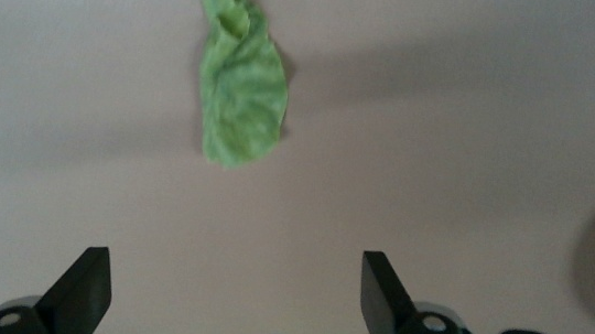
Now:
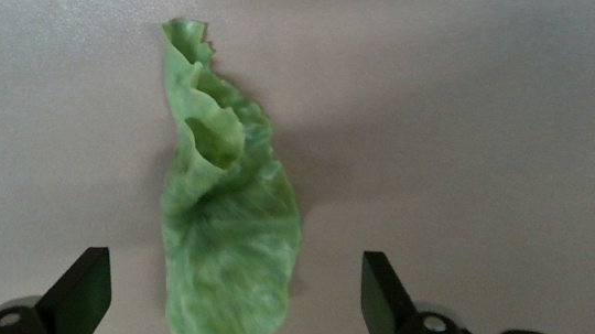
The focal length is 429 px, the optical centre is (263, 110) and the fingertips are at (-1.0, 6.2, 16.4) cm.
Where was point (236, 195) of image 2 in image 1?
[246, 64]
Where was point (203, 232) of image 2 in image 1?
[225, 88]
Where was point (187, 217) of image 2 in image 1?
[216, 78]
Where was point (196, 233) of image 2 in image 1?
[221, 88]
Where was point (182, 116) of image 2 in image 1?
[212, 12]
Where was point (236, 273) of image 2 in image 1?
[246, 117]
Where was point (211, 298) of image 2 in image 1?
[230, 129]
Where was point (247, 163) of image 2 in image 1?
[252, 45]
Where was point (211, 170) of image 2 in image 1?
[230, 41]
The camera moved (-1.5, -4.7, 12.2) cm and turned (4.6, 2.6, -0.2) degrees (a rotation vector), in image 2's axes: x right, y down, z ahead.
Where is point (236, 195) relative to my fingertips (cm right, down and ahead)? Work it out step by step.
Same point in image 1: (246, 64)
Lens distortion: small
Corrected for the turn = (246, 64) rotated by (-4.6, -2.6, 0.2) degrees = (227, 98)
Parallax in y = 98 − 195 = -97 px
Pixels from centre = 98 − 110 = -12 px
Depth = (focal length × move down − pixels from centre × move ahead) ÷ parallax = (429 × (-4.7) − (-12) × 12.2) ÷ (-97) = (-2016.3 − (-146.4)) ÷ (-97) = -1869.9 ÷ (-97) = 19.3 cm
Right of the camera = (x − centre x) × depth ÷ focal length = (236 − 263) × 19.3 ÷ 429 = -1.2 cm
Down from the camera = (y − centre y) × depth ÷ focal length = (195 − 110) × 19.3 ÷ 429 = 3.8 cm
Offset = (right, down, depth) − fingertips = (-1.2, 3.8, 19.3) − (-1.0, 6.2, 16.4) = (-0.2, -2.4, 2.9) cm
Between the fingers? no
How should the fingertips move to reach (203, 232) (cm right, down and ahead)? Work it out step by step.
Same point in image 1: (225, 88)
Lens distortion: small
Corrected for the turn = (225, 88) rotated by (-4.6, -2.6, 0.2) degrees = (205, 122)
Parallax in y = 122 − 232 = -110 px
Pixels from centre = 122 − 110 = 12 px
Depth = (focal length × move down − pixels from centre × move ahead) ÷ parallax = (429 × (-4.7) − 12 × 12.2) ÷ (-110) = (-2016.3 − 146.4) ÷ (-110) = -2162.7 ÷ (-110) = 19.7 cm
Right of the camera = (x − centre x) × depth ÷ focal length = (203 − 263) × 19.7 ÷ 429 = -2.8 cm
Down from the camera = (y − centre y) × depth ÷ focal length = (232 − 110) × 19.7 ÷ 429 = 5.6 cm
Offset = (right, down, depth) − fingertips = (-2.8, 5.6, 19.7) − (-1.0, 6.2, 16.4) = (-1.8, -0.6, 3.3) cm
Between the fingers? no
